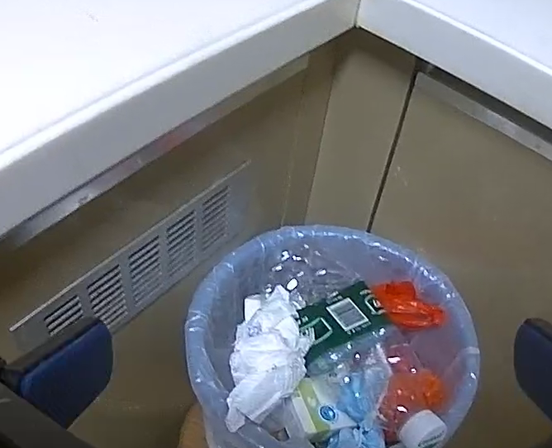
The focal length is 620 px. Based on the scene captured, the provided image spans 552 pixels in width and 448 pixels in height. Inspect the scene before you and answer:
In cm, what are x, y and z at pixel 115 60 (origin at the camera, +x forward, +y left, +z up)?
(31.2, 8.6, 8.5)

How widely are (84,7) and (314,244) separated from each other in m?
0.303

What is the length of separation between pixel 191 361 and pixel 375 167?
8.93 inches

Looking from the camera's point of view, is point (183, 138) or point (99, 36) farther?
point (183, 138)

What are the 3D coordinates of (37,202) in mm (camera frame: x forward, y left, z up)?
(279, 114, 9)

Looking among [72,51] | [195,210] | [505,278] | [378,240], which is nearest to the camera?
[72,51]

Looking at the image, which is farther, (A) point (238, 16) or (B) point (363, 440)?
(B) point (363, 440)

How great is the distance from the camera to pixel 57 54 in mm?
312

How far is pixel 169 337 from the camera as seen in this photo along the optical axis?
519 mm

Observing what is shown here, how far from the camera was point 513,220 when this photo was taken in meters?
0.463

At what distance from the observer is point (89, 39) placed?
325 mm

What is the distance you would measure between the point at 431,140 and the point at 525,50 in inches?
4.68

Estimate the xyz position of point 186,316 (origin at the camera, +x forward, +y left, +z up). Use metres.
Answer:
(0.524, 0.077, -0.079)

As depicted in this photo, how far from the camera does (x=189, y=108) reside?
335 millimetres

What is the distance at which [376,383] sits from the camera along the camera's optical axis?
0.477 meters

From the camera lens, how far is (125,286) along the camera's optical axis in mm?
426

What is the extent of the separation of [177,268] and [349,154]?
0.184 meters

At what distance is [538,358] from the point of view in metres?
0.119

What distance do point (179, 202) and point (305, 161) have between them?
0.162 m

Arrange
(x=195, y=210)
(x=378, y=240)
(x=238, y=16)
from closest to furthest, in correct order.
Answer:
(x=238, y=16), (x=195, y=210), (x=378, y=240)

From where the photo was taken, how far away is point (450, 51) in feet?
1.302

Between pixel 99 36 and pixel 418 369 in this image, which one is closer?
pixel 99 36

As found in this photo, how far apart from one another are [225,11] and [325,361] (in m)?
0.270
